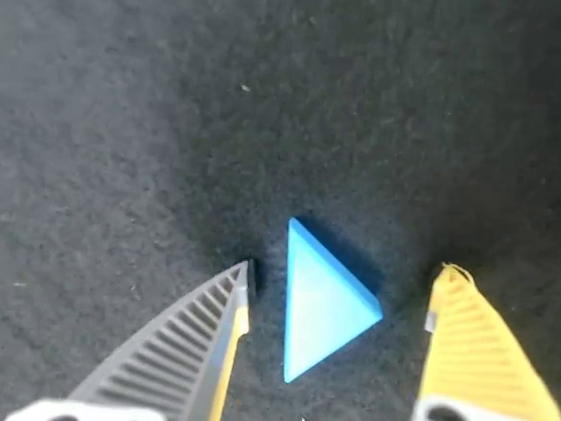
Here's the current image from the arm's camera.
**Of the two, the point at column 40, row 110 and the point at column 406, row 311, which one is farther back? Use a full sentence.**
In terms of distance to the camera, between the point at column 40, row 110 and the point at column 406, row 311 the larger belongs to the point at column 406, row 311.

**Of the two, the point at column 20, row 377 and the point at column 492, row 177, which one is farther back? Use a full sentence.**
In terms of distance to the camera, between the point at column 20, row 377 and the point at column 492, row 177 the larger belongs to the point at column 20, row 377.

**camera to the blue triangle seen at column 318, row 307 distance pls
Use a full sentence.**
The distance from the camera to the blue triangle seen at column 318, row 307 is 0.111 m.

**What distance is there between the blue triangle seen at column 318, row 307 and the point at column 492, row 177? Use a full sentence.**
The segment joining the blue triangle seen at column 318, row 307 and the point at column 492, row 177 has a length of 0.051 m.

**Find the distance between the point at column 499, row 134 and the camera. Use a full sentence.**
The point at column 499, row 134 is at a depth of 0.096 m.

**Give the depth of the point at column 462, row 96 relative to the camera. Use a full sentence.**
From where the picture was taken, the point at column 462, row 96 is about 0.092 m away.

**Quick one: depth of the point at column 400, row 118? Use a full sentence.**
The estimated depth of the point at column 400, row 118 from the camera is 0.094 m.

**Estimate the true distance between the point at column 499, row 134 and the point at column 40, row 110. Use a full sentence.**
The actual distance between the point at column 499, row 134 and the point at column 40, row 110 is close to 0.098 m.

